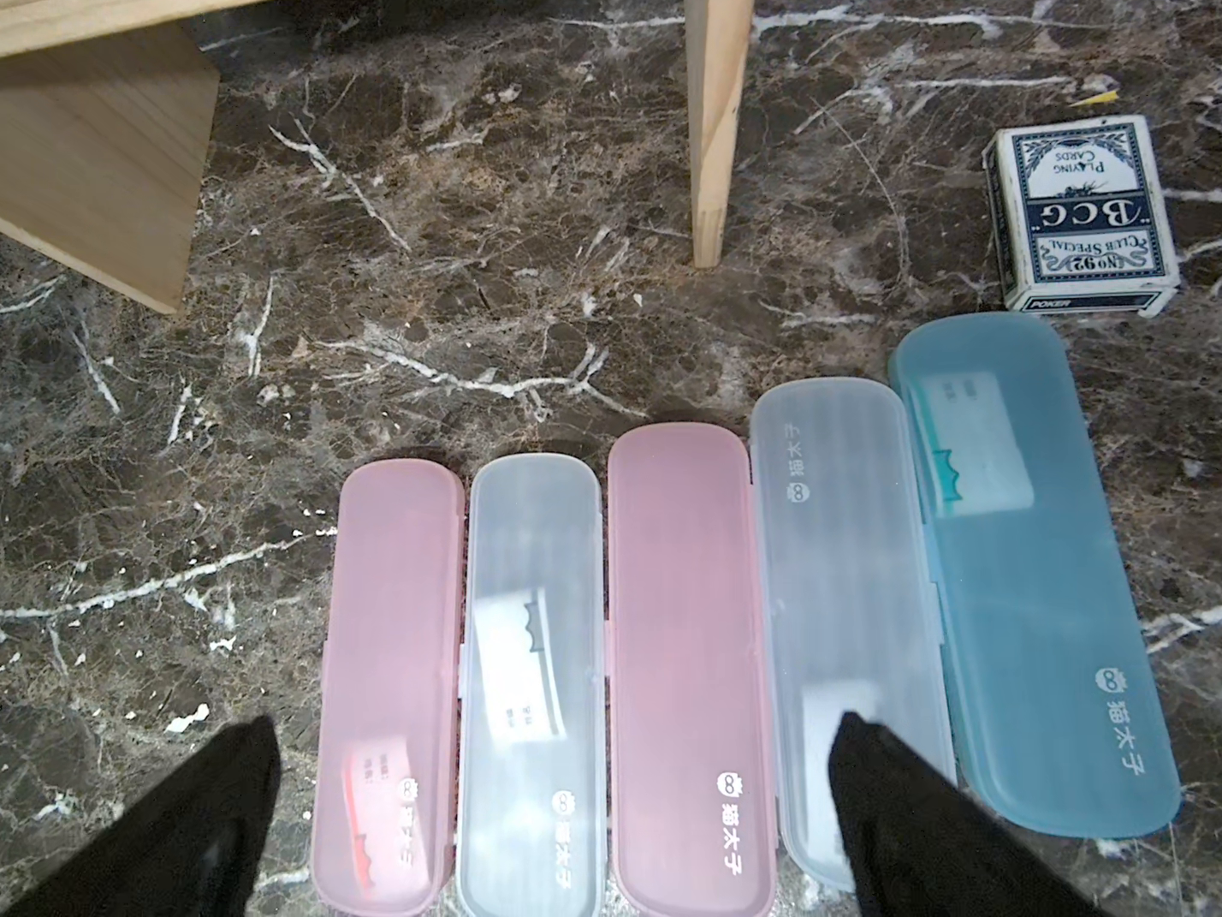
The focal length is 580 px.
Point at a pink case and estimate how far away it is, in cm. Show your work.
Pixel: (694, 807)
Edges: (610, 672), (764, 669)
Size in pixels = sqrt((764 - 610)^2 + (672 - 669)^2) = 154 px
Real size: about 7.5 cm
Distance = focal length * real size / size in pixels = 580 * 7.5 / 154 = 28.2 cm
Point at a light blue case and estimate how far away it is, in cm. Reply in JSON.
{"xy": [1053, 697], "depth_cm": 25.0}
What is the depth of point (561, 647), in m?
0.305
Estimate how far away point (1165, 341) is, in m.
0.287
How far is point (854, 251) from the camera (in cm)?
33.1
